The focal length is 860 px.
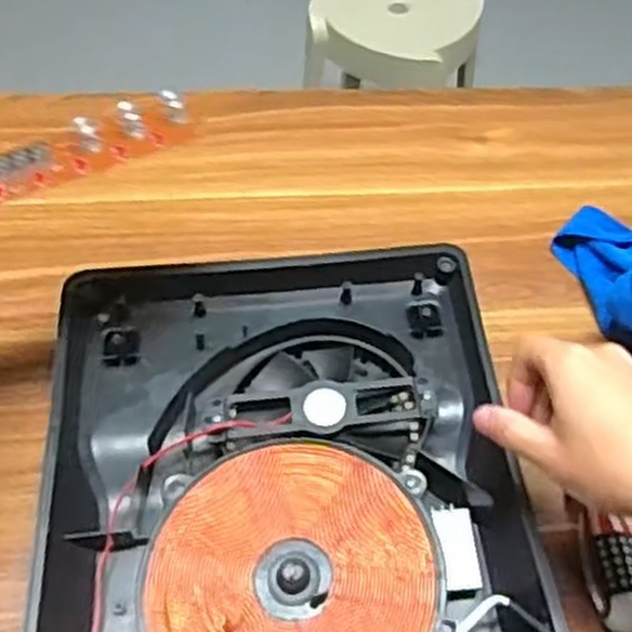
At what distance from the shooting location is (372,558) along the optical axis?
1.583 ft

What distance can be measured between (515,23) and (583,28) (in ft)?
0.68

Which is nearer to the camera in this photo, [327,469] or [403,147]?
[327,469]

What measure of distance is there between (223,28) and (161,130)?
93.60 inches

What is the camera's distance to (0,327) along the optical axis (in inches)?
25.20

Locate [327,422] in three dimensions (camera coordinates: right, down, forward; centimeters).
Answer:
(0.8, 6.3, 53.3)

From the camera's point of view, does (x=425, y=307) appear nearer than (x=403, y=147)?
Yes

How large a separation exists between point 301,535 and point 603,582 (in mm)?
174

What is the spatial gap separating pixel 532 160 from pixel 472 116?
7.2 centimetres

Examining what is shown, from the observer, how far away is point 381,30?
133.8 centimetres

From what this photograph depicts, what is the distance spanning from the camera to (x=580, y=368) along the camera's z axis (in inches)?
16.71

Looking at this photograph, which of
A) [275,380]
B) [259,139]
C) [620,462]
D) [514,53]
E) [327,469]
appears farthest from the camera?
[514,53]

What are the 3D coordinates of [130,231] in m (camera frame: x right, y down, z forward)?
(-0.144, -0.067, 0.685)

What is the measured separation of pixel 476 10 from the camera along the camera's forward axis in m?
1.37

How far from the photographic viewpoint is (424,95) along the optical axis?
792 mm

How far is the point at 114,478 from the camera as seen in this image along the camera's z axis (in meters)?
0.55

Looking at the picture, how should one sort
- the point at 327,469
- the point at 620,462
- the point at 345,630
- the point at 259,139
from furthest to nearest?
the point at 259,139 > the point at 327,469 > the point at 345,630 > the point at 620,462

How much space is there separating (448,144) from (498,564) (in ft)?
1.26

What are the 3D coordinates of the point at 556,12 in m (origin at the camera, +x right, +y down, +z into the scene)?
(0.734, -0.926, 2.498)

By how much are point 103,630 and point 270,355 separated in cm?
18.5

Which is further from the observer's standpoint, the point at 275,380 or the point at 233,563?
the point at 275,380

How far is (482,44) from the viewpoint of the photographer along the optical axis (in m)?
2.42

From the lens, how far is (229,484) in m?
0.51
